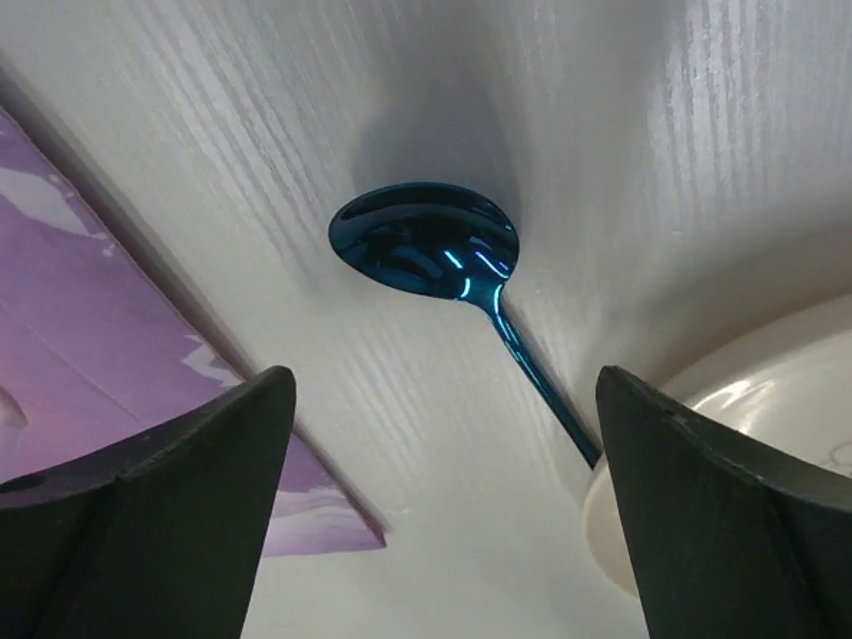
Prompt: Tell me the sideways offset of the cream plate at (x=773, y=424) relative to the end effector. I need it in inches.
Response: right 4.1

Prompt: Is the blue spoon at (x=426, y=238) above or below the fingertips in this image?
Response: above

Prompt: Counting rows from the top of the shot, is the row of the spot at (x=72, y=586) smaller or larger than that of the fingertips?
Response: larger

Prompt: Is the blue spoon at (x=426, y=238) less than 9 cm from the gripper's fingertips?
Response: yes

